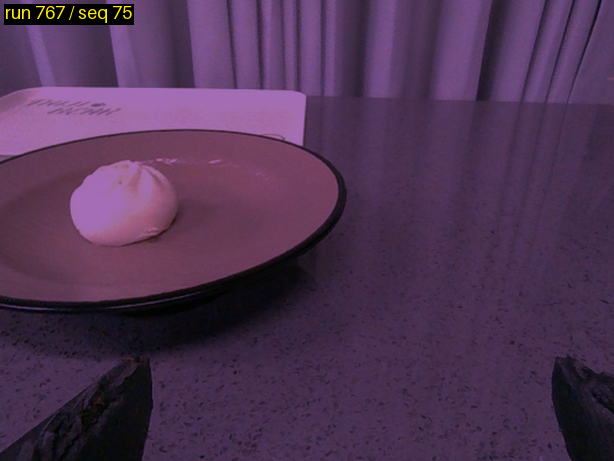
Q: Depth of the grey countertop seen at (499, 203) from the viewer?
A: 380 millimetres.
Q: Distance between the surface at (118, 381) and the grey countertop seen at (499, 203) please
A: 349 millimetres.
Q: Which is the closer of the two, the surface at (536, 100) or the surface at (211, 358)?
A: The surface at (211, 358).
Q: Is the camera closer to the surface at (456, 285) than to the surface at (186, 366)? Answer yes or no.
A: No.
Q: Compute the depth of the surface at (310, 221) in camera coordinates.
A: 252 millimetres.
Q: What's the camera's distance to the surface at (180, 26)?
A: 696 millimetres.
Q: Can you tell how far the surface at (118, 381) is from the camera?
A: 86 millimetres.
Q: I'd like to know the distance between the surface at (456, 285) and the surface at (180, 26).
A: 584 millimetres.
